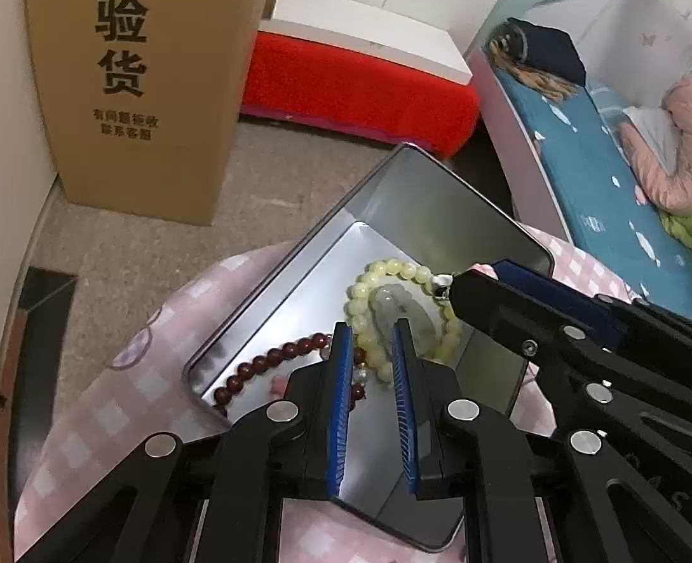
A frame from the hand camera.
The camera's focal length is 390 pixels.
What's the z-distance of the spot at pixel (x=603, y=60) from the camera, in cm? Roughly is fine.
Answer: Close to 123 centimetres.
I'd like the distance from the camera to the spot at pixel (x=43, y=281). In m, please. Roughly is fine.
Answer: Somewhere near 0.75 metres.
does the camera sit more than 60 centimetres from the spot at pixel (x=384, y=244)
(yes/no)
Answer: no
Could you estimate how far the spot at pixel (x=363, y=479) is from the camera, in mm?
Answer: It's 162 millimetres away.
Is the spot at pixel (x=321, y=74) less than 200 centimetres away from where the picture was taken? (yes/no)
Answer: yes
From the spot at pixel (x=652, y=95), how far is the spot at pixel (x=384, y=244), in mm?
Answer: ~2060 millimetres
